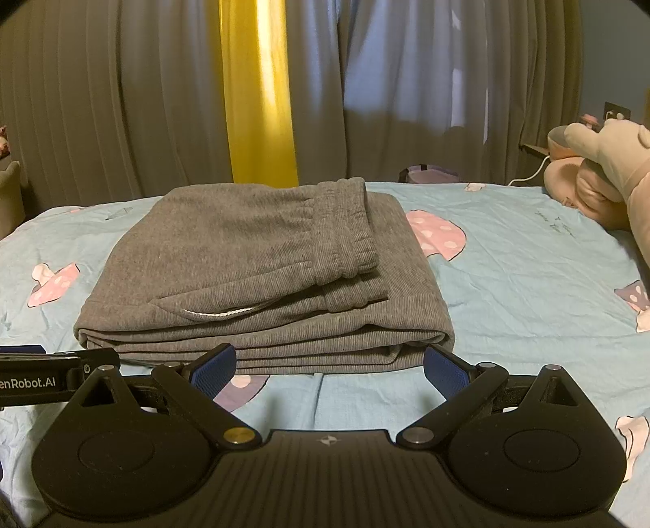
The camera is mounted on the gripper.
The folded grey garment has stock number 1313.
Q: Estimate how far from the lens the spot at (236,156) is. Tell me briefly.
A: I'd estimate 106.7 cm.
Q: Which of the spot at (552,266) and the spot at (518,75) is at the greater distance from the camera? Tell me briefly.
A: The spot at (518,75).
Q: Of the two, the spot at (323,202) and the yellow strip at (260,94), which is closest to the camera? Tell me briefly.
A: The spot at (323,202), by the look of it.
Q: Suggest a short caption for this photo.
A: Robot gripper facing folded grey clothing on a bed
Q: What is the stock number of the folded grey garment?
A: 1313
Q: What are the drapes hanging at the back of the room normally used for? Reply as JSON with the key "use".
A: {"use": "covering a window to block light and give privacy"}
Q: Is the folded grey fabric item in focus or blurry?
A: In focus
